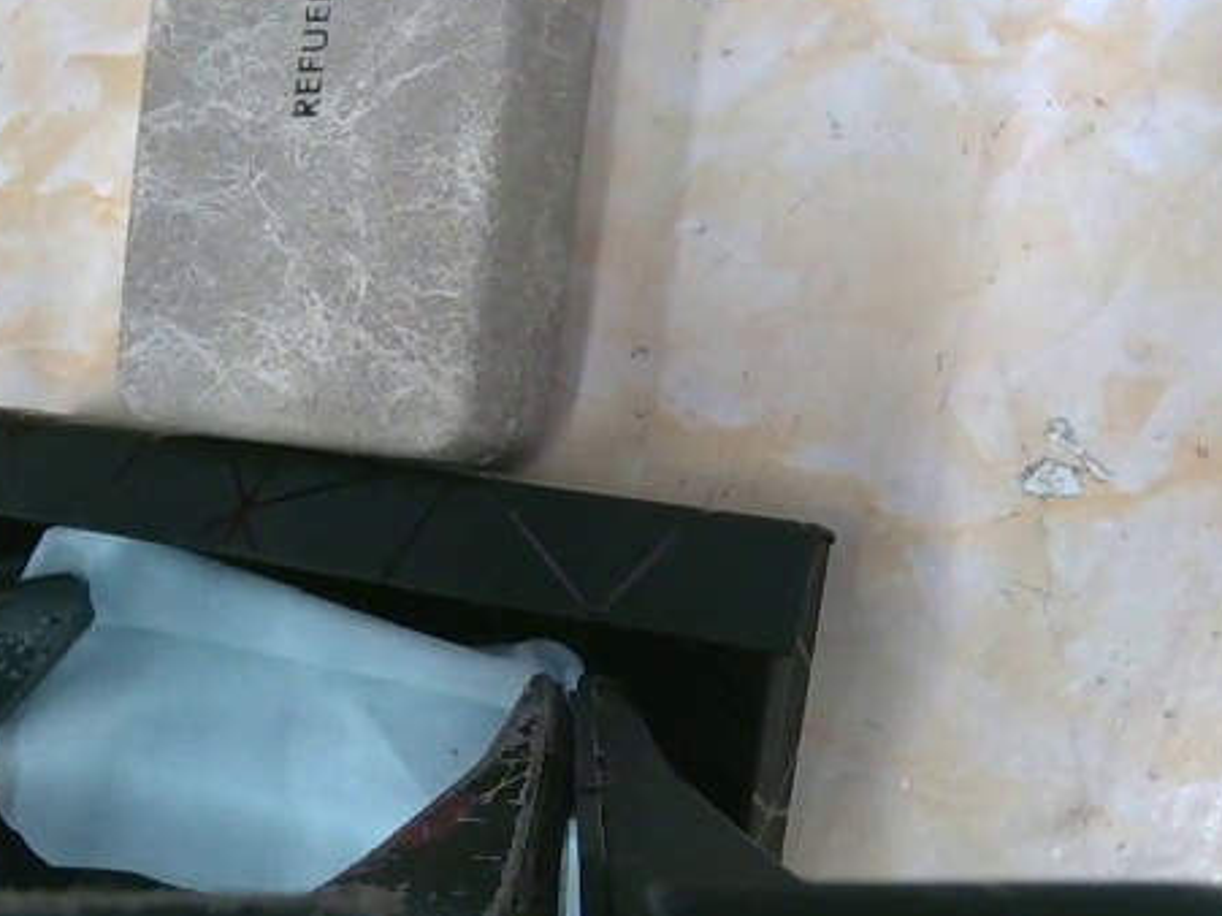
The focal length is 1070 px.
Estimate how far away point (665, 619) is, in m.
0.14
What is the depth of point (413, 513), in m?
0.16
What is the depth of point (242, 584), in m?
0.18
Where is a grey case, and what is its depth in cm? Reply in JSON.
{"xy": [372, 58], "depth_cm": 15.6}
